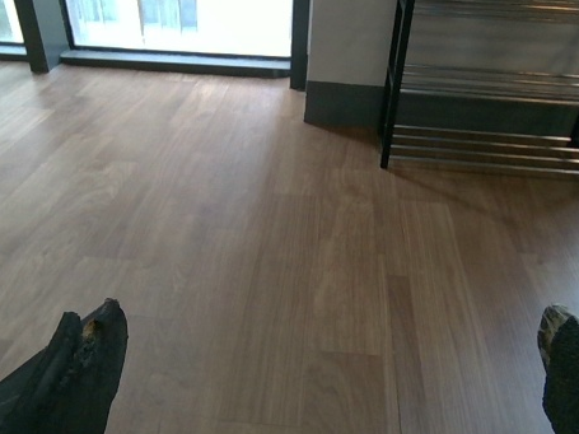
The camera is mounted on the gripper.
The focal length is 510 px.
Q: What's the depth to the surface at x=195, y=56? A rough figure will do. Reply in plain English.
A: From the lens, the surface at x=195, y=56 is about 169 cm away.
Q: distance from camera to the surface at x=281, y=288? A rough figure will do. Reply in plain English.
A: The distance between the lens and the surface at x=281, y=288 is 82 cm.
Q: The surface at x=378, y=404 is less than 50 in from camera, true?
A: yes
